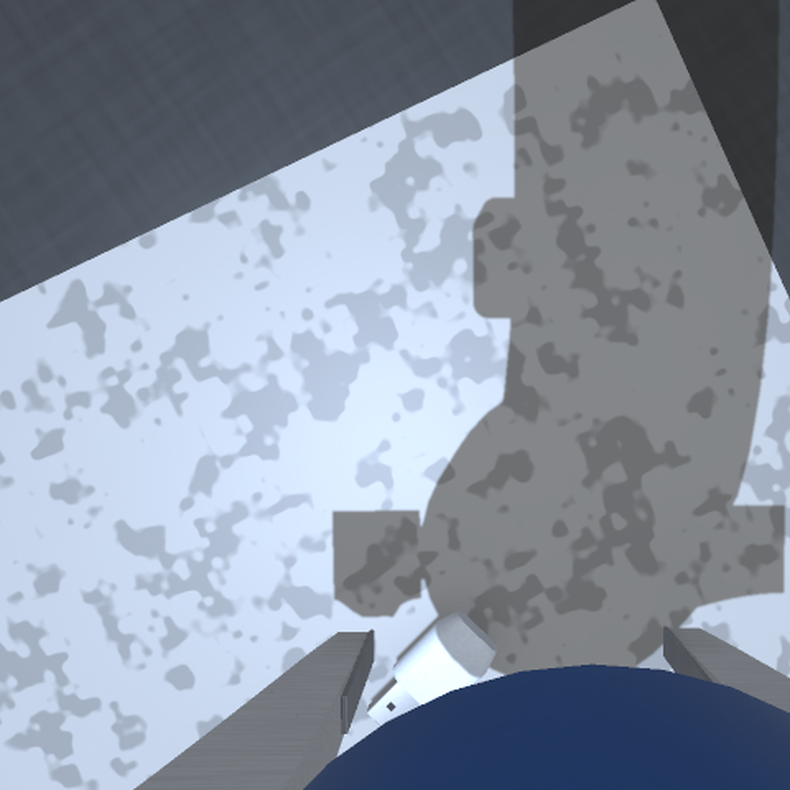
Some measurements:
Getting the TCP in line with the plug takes 0.02 metres to the left and 0.01 metres down.
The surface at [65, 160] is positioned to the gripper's left.
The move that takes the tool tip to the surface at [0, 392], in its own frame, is 0.13 metres to the left, 0.06 metres up and 0.02 metres forward.
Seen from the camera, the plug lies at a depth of 0.17 metres.
